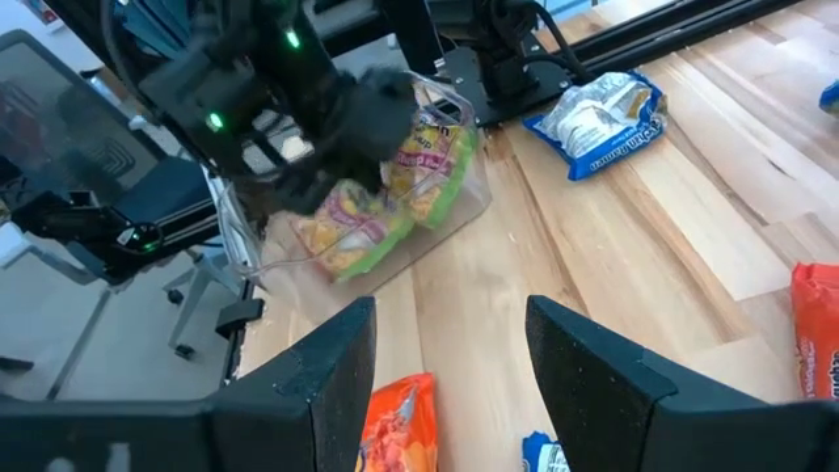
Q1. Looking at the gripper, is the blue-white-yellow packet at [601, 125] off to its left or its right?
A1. right

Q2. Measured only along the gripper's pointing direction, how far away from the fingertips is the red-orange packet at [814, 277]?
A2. about 0.144 m

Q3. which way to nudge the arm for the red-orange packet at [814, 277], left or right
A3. right

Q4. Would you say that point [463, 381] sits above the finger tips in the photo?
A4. no

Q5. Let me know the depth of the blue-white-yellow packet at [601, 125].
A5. about 0.404 m

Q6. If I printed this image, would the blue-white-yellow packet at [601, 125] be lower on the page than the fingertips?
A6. no

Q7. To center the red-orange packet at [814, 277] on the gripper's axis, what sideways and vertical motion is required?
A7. right by 0.241 m, down by 0.060 m

